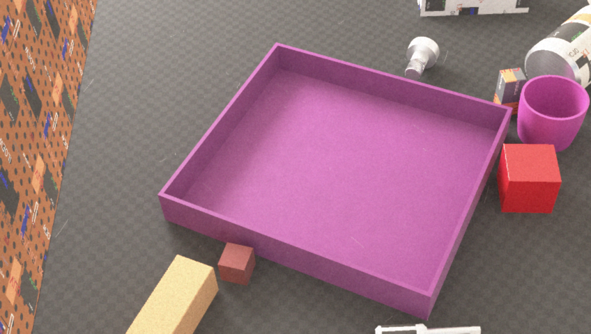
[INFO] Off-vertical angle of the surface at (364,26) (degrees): 90°
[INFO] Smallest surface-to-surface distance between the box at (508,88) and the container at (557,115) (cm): 0.4 cm
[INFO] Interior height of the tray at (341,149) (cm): 3.7 cm
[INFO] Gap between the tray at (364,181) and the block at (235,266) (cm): 1.0 cm
